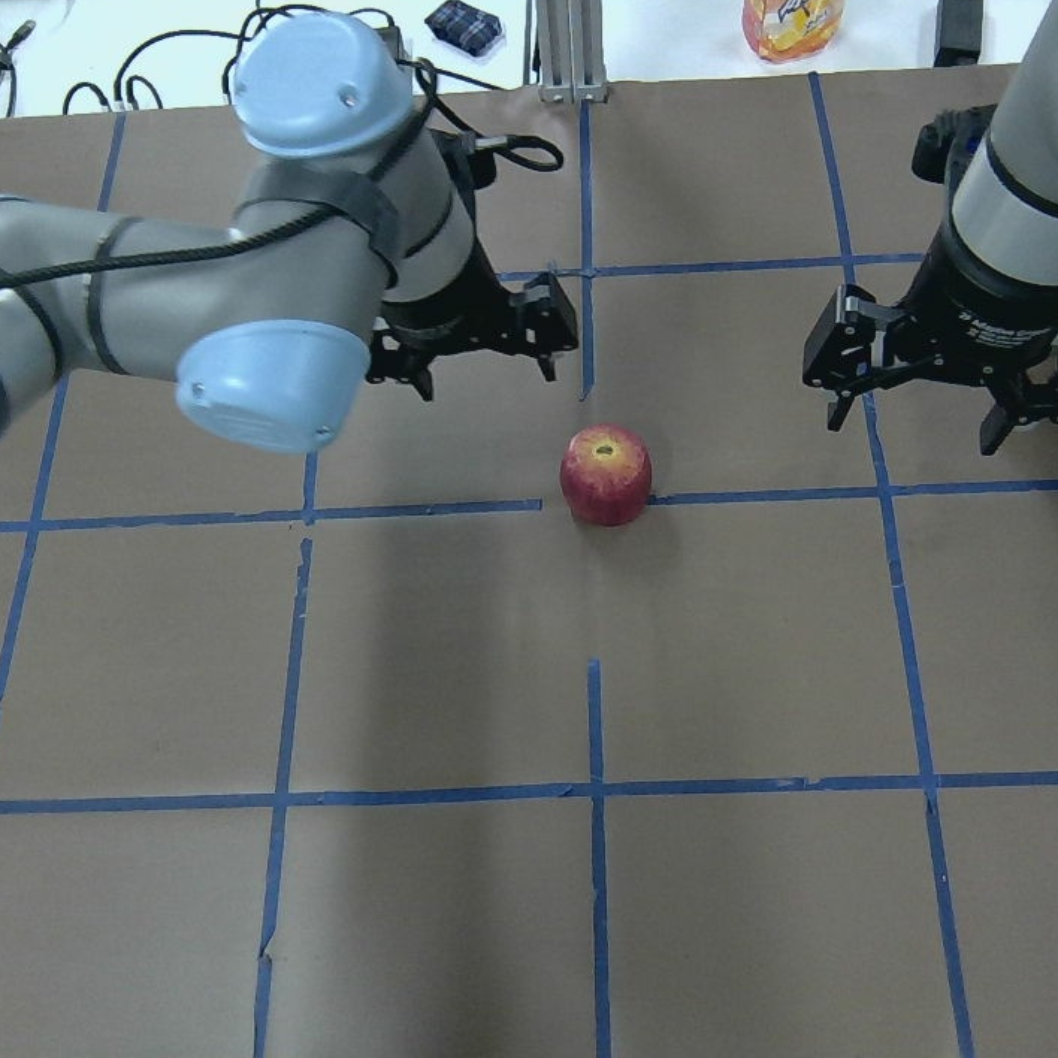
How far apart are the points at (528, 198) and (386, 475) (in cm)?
32.8
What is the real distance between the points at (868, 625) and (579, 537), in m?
0.243
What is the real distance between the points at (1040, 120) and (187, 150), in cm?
92.4
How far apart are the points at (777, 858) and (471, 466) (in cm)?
40.3
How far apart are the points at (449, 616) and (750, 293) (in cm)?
40.4
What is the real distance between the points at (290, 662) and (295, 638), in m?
0.020
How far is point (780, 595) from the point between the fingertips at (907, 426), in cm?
24.3
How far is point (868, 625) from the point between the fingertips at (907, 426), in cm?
24.4
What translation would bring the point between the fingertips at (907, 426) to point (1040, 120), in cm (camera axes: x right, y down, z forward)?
-2.5, -9.6, -23.2
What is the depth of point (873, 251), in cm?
97.8
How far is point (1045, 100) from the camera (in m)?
0.389
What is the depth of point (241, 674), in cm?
83.7
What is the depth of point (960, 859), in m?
0.750
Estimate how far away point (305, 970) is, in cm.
74.3
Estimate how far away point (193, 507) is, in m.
0.906
